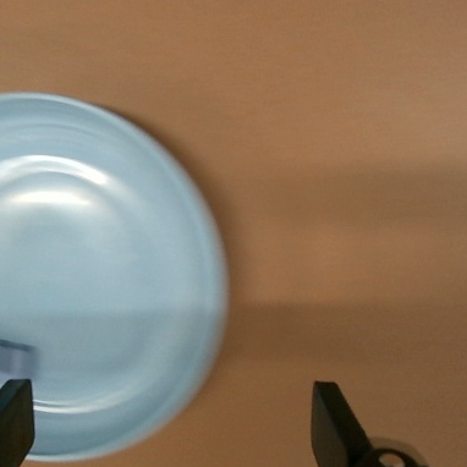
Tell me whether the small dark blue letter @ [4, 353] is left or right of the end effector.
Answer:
Easy: left.
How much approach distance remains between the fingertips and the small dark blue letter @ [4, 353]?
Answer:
Roughly 4.2 inches ahead of the tips.
